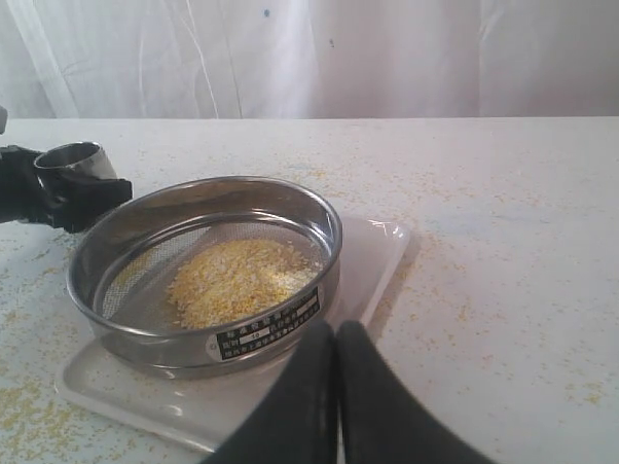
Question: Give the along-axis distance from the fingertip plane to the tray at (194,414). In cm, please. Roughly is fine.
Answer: 16

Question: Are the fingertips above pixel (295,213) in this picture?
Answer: no

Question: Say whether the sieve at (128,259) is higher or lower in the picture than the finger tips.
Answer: higher

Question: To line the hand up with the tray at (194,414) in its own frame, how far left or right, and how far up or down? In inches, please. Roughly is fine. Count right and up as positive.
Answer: (-3, -6)

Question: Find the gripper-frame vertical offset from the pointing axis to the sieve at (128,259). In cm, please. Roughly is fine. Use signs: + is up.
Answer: -11

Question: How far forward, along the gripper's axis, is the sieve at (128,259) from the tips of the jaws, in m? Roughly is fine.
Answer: 0.30

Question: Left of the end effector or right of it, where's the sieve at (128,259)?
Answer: left

